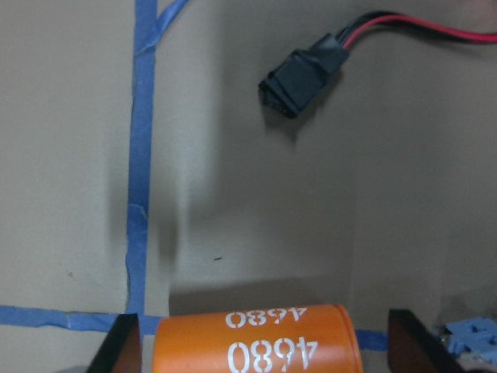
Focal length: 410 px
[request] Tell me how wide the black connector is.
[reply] 0.8 inches
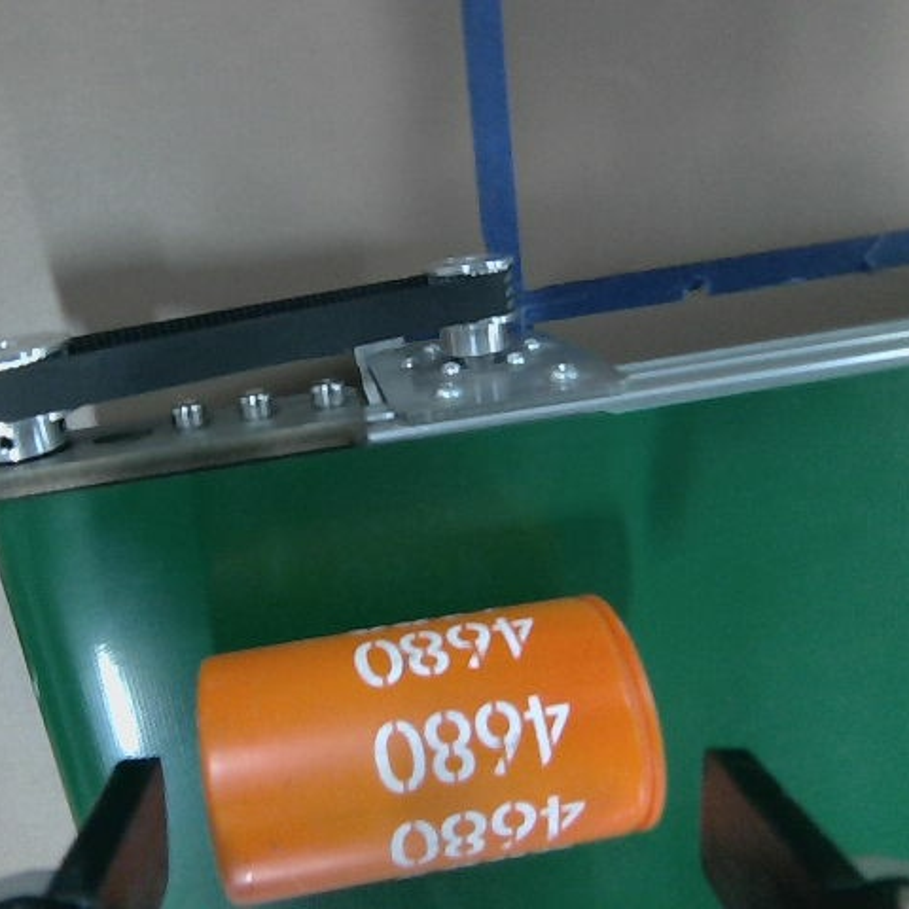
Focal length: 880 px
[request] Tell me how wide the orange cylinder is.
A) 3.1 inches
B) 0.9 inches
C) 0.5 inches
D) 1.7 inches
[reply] D
